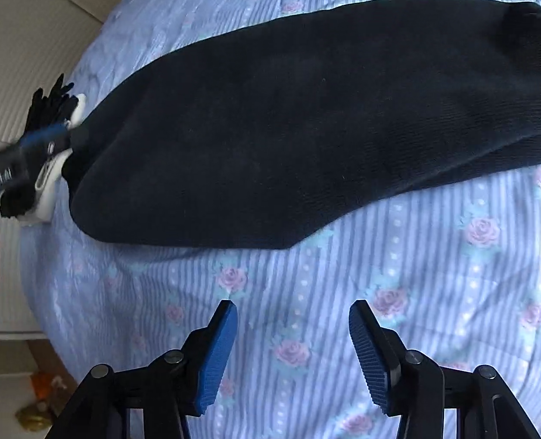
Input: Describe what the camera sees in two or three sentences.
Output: A dark piece of clothing, which looks like a pair of pants, lies across patterned fabric. Two dark gripper fingers reach in from the bottom of the view, and part of another dark mechanical device shows at the left edge. A bit of brownish floor and some blurry orange items are visible in the lower left corner.
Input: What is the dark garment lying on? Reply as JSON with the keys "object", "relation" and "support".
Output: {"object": "dark garment", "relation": "on", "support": "striped floral fabric"}
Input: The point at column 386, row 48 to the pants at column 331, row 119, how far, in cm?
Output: ~6.1 cm
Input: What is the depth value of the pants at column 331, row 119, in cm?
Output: ~13.1 cm
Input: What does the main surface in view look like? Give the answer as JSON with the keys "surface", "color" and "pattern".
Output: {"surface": "fabric, like a bedsheet", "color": "light blue", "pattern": "stripes with pink roses"}
